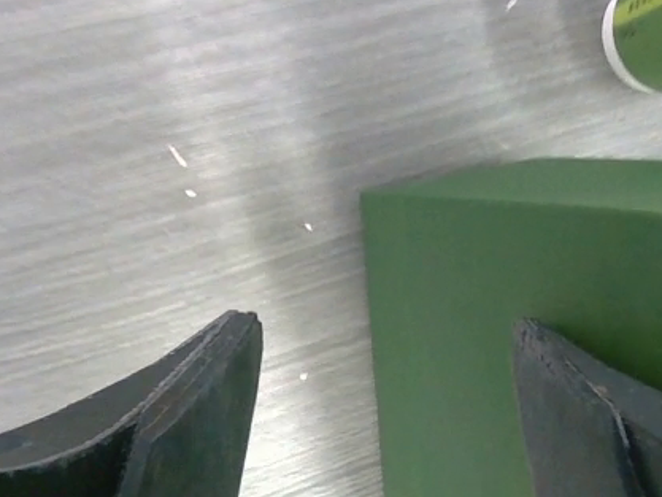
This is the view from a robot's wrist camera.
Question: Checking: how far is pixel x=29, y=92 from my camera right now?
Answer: About 28.0 centimeters.

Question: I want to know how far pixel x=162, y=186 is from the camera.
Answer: About 29.0 centimeters.

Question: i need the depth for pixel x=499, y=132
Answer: About 30.9 centimeters.

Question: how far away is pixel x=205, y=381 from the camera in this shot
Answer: About 10.8 centimeters.

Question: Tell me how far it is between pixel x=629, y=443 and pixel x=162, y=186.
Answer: About 24.9 centimeters.

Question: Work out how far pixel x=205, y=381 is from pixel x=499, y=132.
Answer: About 24.1 centimeters.

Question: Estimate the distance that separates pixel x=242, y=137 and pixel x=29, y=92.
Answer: About 9.0 centimeters.

